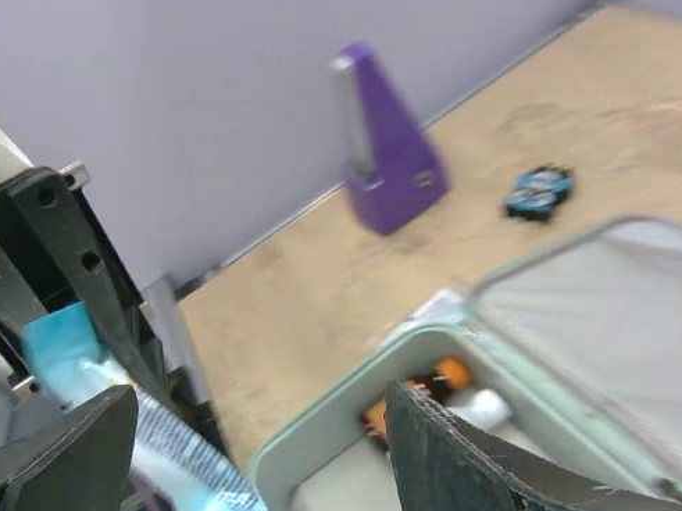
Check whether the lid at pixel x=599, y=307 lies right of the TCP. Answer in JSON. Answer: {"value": true}
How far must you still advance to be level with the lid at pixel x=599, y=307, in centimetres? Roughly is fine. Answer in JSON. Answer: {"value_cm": 20}
